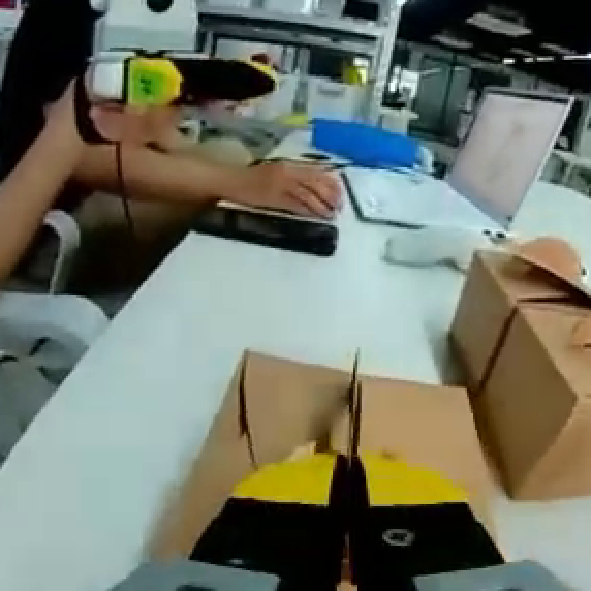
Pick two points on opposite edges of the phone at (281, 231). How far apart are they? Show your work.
Real size ≈ 16.8 cm
Opposite edges: (201, 217), (337, 241)
Apparent size = √((337 − 201)² + (241 − 217)²) = 138 px
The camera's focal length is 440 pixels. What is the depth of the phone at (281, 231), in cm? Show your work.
Distance = focal length × real size ÷ apparent size = 440 × 16.8 ÷ 138 = 53.6 cm
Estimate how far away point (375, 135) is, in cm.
116.1
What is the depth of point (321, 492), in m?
0.088
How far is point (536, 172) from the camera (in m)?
0.635
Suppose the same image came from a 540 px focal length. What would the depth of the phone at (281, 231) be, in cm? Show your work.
Distance = focal length × real size ÷ apparent size = 540 × 16.8 ÷ 138 = 65.7 cm
